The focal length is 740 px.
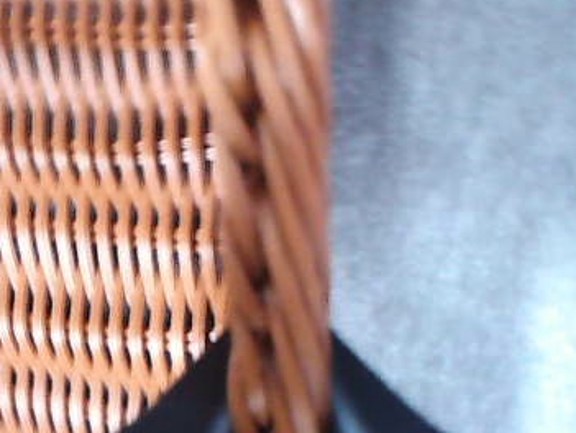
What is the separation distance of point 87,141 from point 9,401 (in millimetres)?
70

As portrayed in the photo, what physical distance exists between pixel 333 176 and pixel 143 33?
4.9cm

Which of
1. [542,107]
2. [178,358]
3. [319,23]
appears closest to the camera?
[319,23]

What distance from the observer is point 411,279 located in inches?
6.12

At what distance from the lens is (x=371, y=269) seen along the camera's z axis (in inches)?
6.21

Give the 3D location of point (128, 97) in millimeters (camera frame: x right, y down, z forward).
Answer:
(-33, -25, 154)

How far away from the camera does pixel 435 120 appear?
0.14 metres

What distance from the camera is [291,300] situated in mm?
93

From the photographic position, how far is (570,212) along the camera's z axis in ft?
0.46

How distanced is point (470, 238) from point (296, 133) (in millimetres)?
73

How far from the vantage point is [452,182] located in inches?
5.77

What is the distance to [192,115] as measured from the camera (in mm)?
150

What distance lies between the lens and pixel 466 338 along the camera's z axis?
0.16 meters

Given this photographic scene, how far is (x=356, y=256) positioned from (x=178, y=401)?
6.8 cm

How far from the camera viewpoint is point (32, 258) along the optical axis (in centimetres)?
17.2

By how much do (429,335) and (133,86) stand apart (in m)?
0.08

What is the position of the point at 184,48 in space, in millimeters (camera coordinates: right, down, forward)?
(-21, -34, 147)

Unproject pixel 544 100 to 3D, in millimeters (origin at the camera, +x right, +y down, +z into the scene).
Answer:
(47, -21, 137)

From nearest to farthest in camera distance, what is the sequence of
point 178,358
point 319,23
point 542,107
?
point 319,23, point 542,107, point 178,358

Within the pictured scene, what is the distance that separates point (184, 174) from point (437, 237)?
5.4 centimetres

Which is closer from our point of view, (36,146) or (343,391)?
(343,391)

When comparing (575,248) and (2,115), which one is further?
(2,115)
